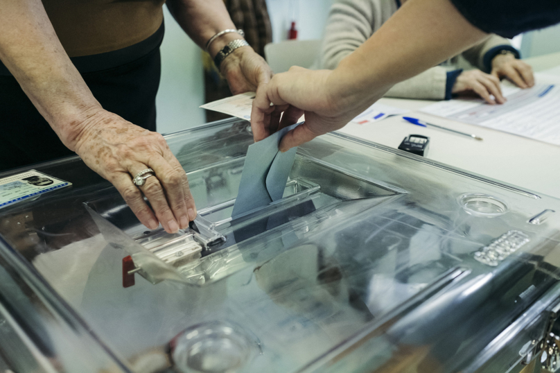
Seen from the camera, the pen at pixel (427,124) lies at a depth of 97.4 cm.
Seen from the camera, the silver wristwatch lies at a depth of 86.4 cm.
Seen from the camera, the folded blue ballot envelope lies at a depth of 63.2 cm.
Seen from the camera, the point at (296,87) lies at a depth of 57.6 cm.
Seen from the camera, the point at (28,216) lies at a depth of 58.5 cm.
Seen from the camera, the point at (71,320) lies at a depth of 45.8 cm.
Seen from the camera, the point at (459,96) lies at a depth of 116.8 cm.
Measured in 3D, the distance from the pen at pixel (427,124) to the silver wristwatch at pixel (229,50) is 34.8 cm.
